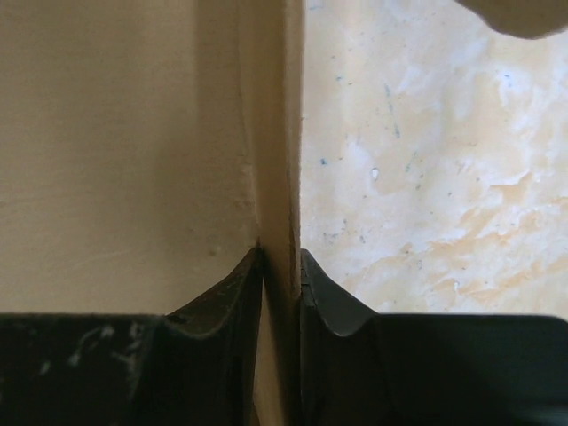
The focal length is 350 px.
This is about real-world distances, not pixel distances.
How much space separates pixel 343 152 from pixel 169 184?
76mm

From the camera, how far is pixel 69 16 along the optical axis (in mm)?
116

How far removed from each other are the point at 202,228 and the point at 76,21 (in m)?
0.085

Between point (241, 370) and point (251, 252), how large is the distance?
0.065m

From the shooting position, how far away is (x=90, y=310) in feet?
0.456

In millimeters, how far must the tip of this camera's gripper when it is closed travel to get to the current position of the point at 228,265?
21

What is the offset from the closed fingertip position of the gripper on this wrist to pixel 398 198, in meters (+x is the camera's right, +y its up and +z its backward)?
(0.059, 0.029, -0.019)

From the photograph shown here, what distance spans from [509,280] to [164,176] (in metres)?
0.198

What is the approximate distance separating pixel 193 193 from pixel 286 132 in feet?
0.145

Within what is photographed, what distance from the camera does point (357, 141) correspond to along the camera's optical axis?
155 millimetres

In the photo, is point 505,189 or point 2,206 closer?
point 2,206

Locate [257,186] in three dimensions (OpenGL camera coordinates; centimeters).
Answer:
(-1.1, 1.2, -14.3)

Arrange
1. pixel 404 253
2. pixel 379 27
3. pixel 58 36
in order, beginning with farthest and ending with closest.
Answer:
pixel 404 253 > pixel 379 27 > pixel 58 36

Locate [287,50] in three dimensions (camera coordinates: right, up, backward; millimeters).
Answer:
(2, 65, -135)

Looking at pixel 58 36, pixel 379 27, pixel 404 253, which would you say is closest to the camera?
pixel 58 36

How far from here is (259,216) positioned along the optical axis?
0.483 ft

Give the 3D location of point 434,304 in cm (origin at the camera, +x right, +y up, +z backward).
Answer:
(8.2, -4.9, -18.9)

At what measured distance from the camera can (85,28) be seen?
11.8cm

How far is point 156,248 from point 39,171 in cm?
4.9

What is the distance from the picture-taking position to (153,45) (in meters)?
0.124

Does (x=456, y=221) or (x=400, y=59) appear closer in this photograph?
(x=400, y=59)

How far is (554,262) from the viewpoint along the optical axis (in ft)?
0.681

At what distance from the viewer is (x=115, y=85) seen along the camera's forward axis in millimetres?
124

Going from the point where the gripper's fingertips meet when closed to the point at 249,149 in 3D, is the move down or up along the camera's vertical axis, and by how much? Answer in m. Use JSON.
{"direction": "up", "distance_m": 0.047}

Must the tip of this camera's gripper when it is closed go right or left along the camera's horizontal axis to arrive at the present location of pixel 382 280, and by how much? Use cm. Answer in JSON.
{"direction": "right", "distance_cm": 5.4}

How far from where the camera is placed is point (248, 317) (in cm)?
9.6

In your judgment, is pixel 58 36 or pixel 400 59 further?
pixel 400 59
